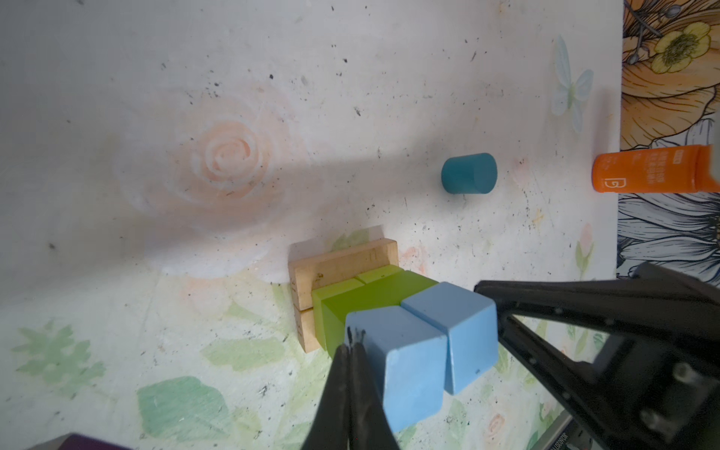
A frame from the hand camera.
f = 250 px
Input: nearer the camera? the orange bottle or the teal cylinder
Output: teal cylinder
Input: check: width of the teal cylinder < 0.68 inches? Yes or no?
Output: no
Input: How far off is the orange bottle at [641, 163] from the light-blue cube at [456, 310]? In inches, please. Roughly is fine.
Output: 16
